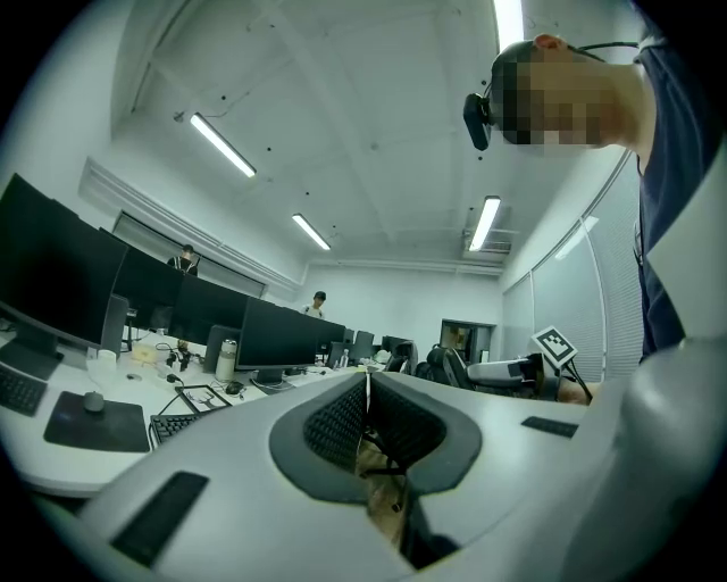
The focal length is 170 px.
depth check: the spot at 286,397 vs the spot at 217,218, which is farther
Reply in plain English.
=> The spot at 217,218 is the farther one.
Which would the camera see as farther away: the spot at 349,289 or the spot at 385,225? Reply in plain English.
=> Farther: the spot at 349,289
Tell me how far into the scene the spot at 374,356 sits, measured from the camera. Reply in plain English.
=> It's about 2.77 metres away.
Measure how far the spot at 349,289 and the spot at 436,321 are from each other. Reply in plain English.
=> Around 2.26 metres, point to point.
Checking: how far is the spot at 436,321 from my camera right now? Reply in plain English.
=> The depth is 3.52 metres.
Tell me the distance between the spot at 374,356 and the spot at 217,218. Reply in plain English.
=> I'd say 3.85 metres.
